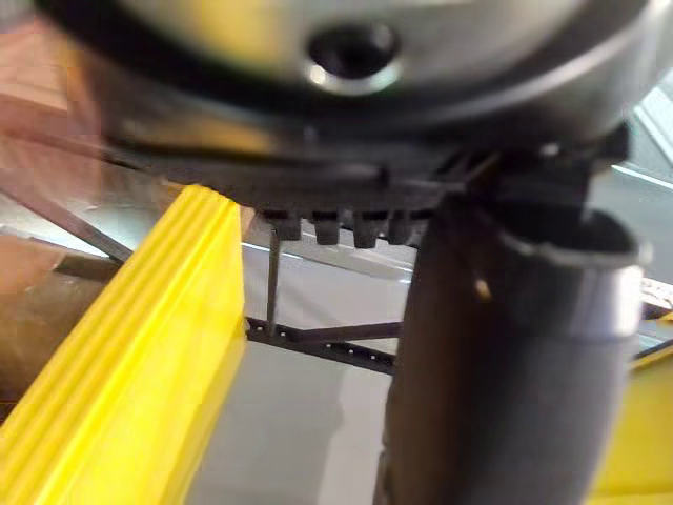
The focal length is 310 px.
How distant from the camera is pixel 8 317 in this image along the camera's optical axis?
14.78 inches

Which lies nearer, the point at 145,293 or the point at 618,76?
the point at 618,76

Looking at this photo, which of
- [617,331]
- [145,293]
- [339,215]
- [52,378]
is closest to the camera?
[617,331]

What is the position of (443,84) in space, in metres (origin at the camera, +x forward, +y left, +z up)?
(0.047, -0.014, 0.027)

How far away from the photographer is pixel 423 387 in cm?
6.3

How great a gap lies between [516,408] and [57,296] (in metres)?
0.58

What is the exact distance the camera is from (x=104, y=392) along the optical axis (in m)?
0.23

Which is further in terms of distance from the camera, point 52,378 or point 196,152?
point 52,378

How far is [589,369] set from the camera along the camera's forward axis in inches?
1.74

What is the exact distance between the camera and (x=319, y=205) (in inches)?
2.87

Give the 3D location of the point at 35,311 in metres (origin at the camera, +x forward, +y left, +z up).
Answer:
(0.393, 0.399, -0.053)

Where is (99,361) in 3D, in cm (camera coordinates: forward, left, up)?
(23.2, 18.6, -6.8)

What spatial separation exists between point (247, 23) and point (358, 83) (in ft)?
0.06

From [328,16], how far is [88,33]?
3.3cm

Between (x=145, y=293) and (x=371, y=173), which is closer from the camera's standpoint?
(x=371, y=173)

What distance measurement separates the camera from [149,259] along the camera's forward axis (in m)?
0.28

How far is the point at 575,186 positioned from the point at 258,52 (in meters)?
0.05

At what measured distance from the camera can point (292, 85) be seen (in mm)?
47

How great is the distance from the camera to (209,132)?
0.170 feet

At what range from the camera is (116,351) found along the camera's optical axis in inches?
9.43

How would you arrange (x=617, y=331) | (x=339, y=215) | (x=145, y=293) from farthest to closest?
(x=145, y=293)
(x=339, y=215)
(x=617, y=331)

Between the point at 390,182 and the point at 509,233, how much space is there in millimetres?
23

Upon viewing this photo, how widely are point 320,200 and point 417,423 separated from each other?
0.05 m
